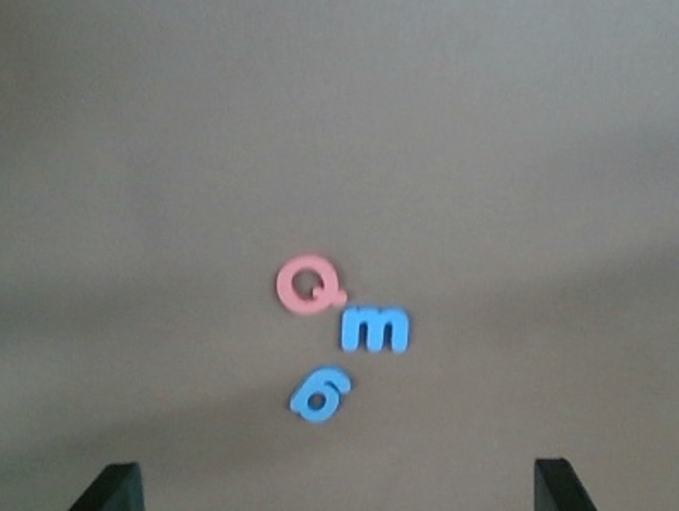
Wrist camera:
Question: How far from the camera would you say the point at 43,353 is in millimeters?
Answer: 374 mm.

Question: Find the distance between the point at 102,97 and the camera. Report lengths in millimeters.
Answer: 343 mm.

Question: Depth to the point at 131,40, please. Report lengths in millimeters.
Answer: 337 mm.

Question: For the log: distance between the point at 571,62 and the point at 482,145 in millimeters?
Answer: 65 mm.

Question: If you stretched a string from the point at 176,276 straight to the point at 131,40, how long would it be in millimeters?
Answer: 124 mm.

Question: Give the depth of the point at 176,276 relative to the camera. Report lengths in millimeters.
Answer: 366 mm.

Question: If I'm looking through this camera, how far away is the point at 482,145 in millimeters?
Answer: 354 mm.

